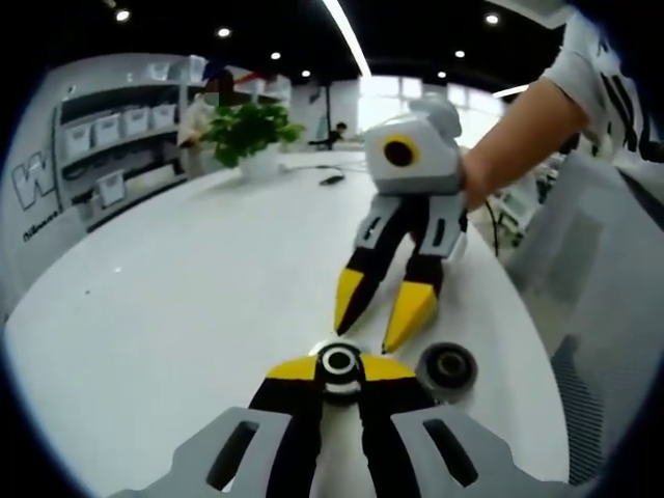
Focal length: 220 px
Taking the spot at pixel (459, 361) as the reference, the spot at pixel (189, 287) is farther away by 99mm.
From the lens, the spot at pixel (440, 273) is about 130mm away.
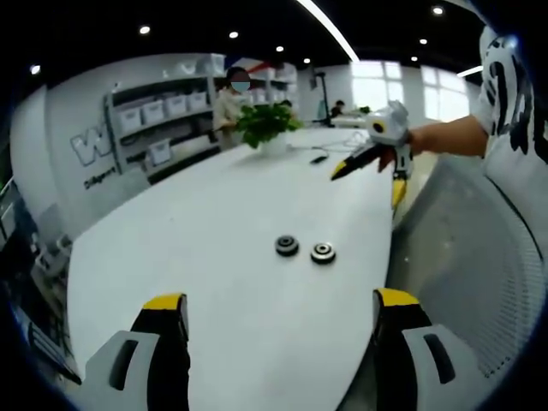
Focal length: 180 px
Taking the spot at pixel (188, 284) as the reference, the spot at pixel (286, 81) is farther away by 3295mm.
From the lens, the spot at pixel (270, 199) is about 529mm away.
